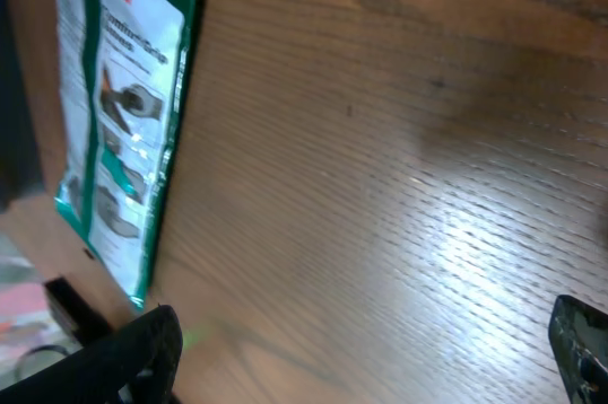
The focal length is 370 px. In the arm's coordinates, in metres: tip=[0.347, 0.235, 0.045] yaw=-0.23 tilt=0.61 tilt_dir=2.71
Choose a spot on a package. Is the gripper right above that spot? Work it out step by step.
Package: at (126, 35)
Going straight down, the gripper lands at: (441, 253)
Offset right in the picture ≈ -0.177 m
Offset up in the picture ≈ 0.084 m
Picture right, in the arm's axes = (cos(yaw), sin(yaw)) = (cos(-0.23), sin(-0.23)) = (0.974, -0.228)
Picture up, in the arm's axes = (-sin(yaw), cos(yaw)) = (0.228, 0.974)
Move = offset right * picture right + offset up * picture up = -0.177 * (0.974, -0.228) + 0.084 * (0.228, 0.974) = (-0.153, 0.122) m
Target = tip + move = (0.347, 0.235) + (-0.153, 0.122) = (0.194, 0.357) m
Length of the move = sqrt((-0.153)^2 + 0.122^2) = 0.196 m
Lined up (within 0.02 m)? 0.196 >= 0.02, so no
